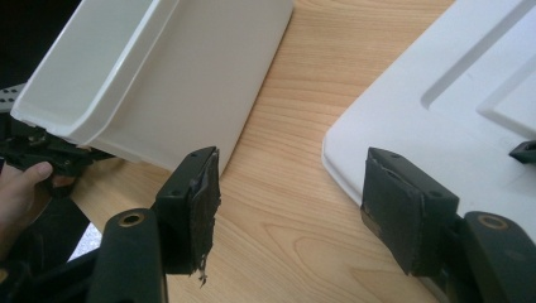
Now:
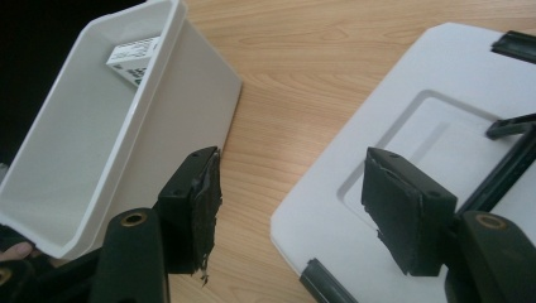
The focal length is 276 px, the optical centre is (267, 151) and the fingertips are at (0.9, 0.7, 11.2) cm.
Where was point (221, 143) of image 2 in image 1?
[264, 70]
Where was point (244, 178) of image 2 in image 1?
[289, 105]
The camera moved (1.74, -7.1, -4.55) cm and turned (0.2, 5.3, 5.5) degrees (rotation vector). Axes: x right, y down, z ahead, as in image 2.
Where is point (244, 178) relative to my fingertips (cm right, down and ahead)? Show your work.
In image 1: (289, 105)
Lens distortion: small
With the camera's turn undone = (289, 105) rotated by (-0.2, -5.3, -5.5) degrees = (259, 105)
Parallax in y = 105 - 178 = -73 px
Pixels from centre = 105 - 151 = -46 px
Depth = (focal length * move down - pixels from centre * move ahead) / parallax = (276 * (-7.1) - (-46) * (-4.55)) / (-73) = (-1959.6 - 209.3) / (-73) = -2168.9 / (-73) = 29.7 cm
Right of the camera = (x - centre x) * depth / focal length = (244 - 267) * 29.7 / 276 = -2.5 cm
Down from the camera = (y - centre y) * depth / focal length = (178 - 151) * 29.7 / 276 = 2.9 cm
Offset = (right, down, depth) - fingertips = (-2.5, 2.9, 29.7) - (0.9, 0.7, 11.2) = (-3.4, 2.2, 18.5) cm
Between the fingers? no
